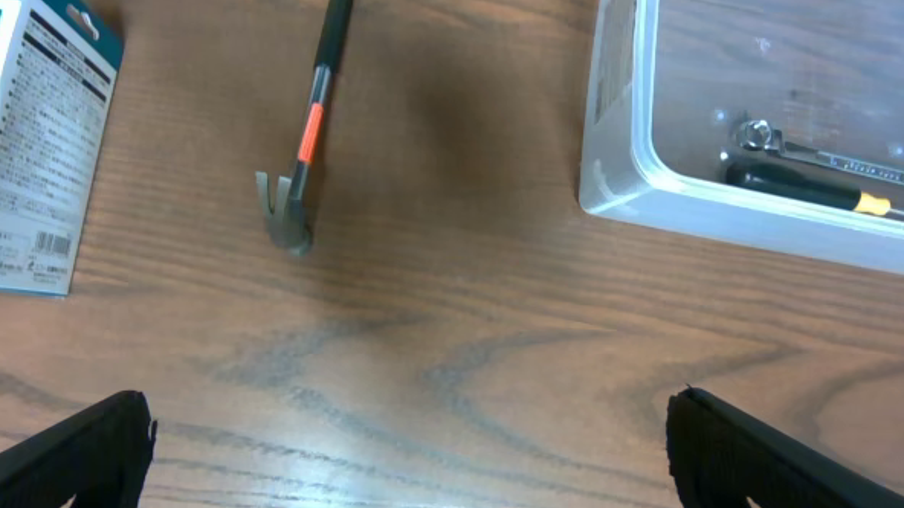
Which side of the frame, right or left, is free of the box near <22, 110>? right
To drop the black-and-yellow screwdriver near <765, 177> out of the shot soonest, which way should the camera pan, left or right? left
